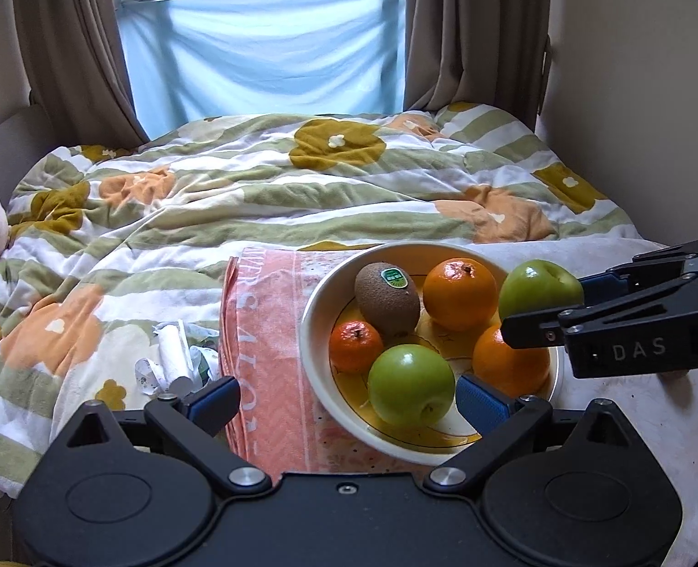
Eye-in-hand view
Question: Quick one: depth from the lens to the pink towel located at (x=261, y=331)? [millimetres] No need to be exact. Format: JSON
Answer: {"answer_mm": 277}

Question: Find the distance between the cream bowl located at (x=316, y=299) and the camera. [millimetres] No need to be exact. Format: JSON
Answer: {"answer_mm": 259}

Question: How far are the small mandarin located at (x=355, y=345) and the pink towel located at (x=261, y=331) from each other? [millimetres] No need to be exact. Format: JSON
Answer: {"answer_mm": 92}

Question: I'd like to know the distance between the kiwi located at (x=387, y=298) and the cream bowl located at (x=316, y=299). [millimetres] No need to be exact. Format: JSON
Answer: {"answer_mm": 53}

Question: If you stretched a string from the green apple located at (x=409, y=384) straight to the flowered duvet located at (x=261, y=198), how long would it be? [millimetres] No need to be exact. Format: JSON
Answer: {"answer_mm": 650}

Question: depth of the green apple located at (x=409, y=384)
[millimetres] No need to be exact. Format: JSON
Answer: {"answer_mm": 177}

